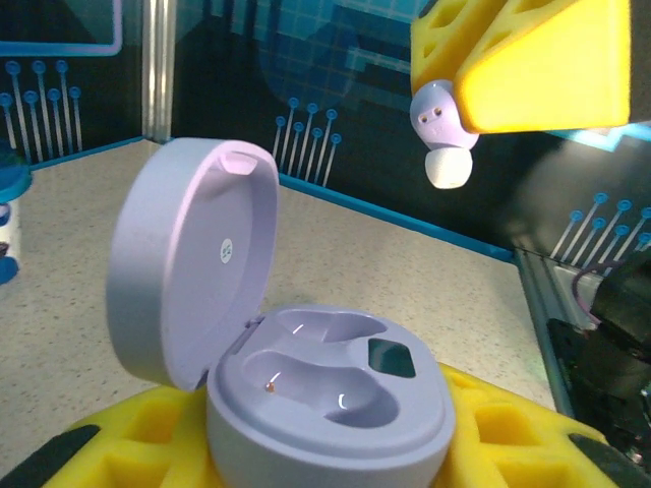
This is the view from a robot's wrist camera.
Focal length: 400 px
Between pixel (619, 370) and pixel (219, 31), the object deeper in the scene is pixel (219, 31).
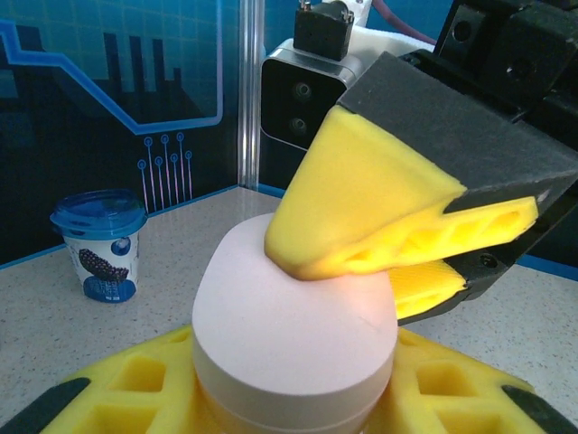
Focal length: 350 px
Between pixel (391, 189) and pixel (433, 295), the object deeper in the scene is pixel (433, 295).
